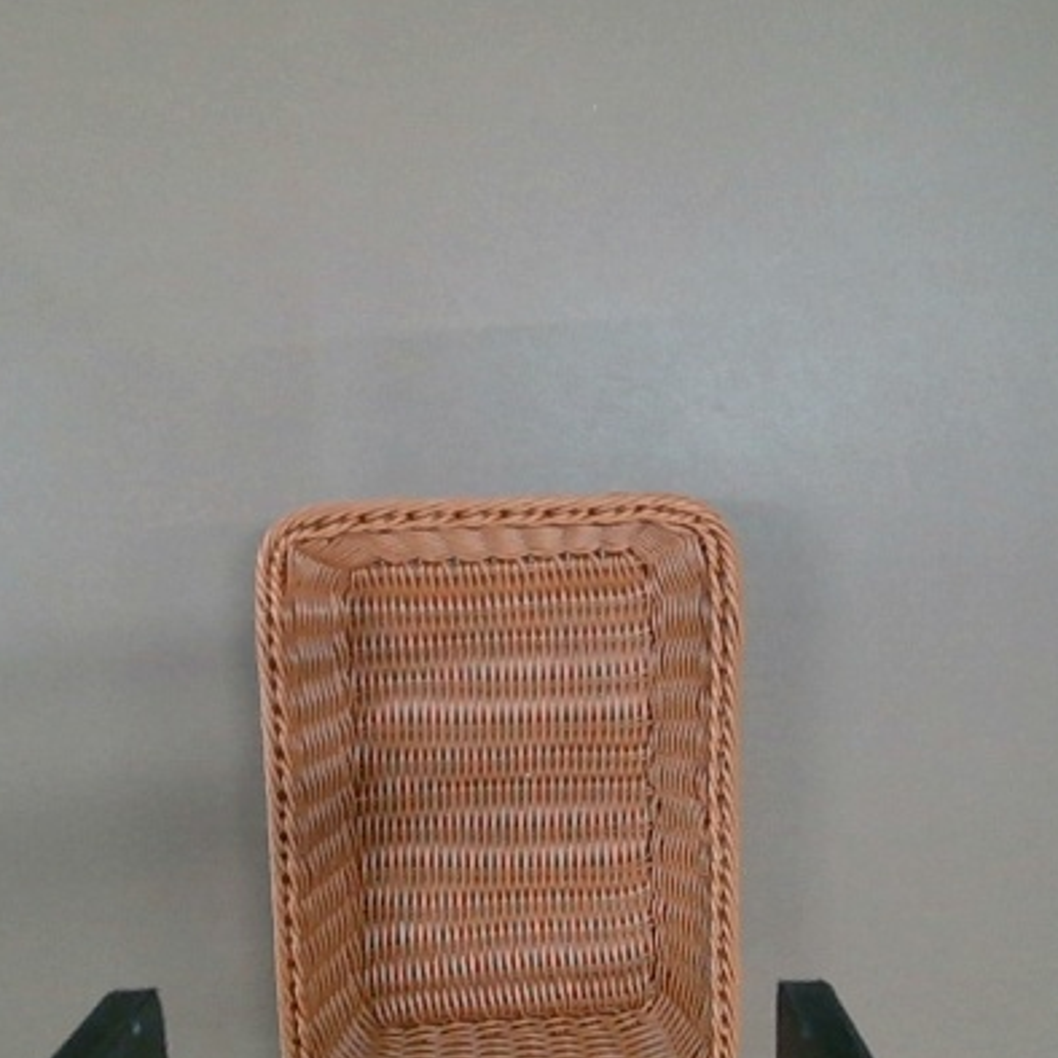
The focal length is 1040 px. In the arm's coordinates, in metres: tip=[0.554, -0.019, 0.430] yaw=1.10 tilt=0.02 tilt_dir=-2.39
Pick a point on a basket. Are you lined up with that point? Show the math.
Basket: pixel (500, 675)
Where the gripper would land: (529, 650)
Error right in the picture ≈ -0.016 m
Error up in the picture ≈ -0.014 m
Picture right, in the arm's axes = (cos(yaw), sin(yaw)) = (cos(1.10), sin(1.10)) = (0.454, 0.891)
Picture up, in the arm's axes = (-sin(yaw), cos(yaw)) = (-0.891, 0.454)
Move = error right × picture right + error up × picture up = -0.016 × (0.454, 0.891) + (-0.014) × (-0.891, 0.454) = (0.005, -0.021) m
Target = tip + move = (0.554, -0.019) + (0.005, -0.021) = (0.559, -0.040) m
Distance to move = √(0.005² + (-0.021)²) = 0.022 m
Lined up (within 0.02 m)? 0.022 ≥ 0.02, so no
